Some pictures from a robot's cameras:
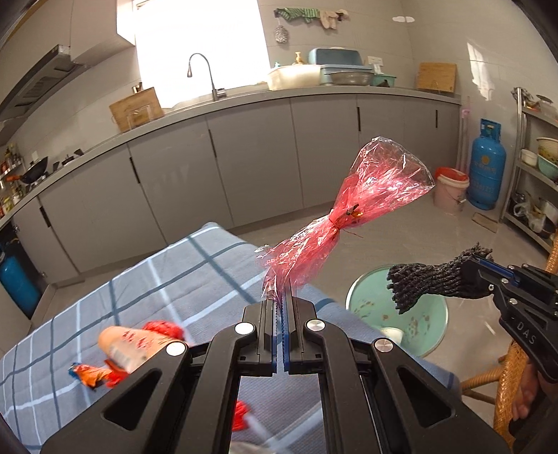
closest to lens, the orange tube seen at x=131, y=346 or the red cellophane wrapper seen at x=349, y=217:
The red cellophane wrapper
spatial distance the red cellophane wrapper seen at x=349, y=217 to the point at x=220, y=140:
102.5 centimeters
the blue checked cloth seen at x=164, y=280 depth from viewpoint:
35.4 centimeters
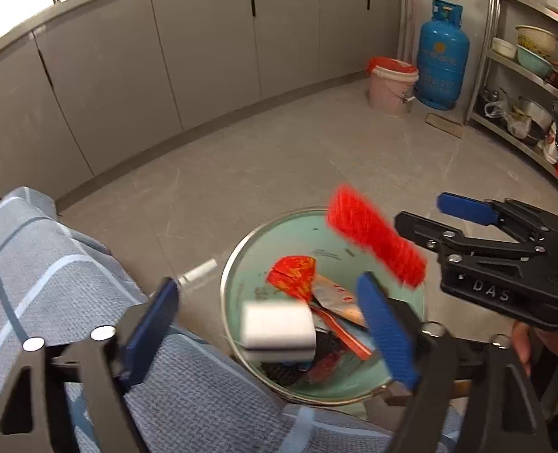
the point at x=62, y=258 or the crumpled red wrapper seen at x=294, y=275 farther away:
The crumpled red wrapper seen at x=294, y=275
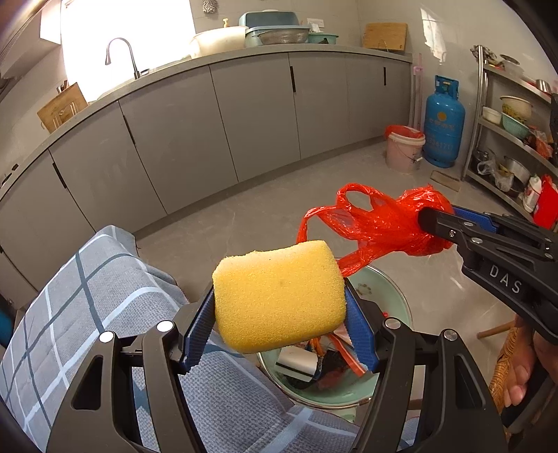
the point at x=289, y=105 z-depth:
100.4 centimeters
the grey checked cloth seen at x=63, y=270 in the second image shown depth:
16.1 centimeters
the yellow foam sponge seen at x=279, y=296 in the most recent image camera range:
10.1 centimeters
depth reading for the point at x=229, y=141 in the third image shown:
98.7 centimeters
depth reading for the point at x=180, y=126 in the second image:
101.6 centimeters
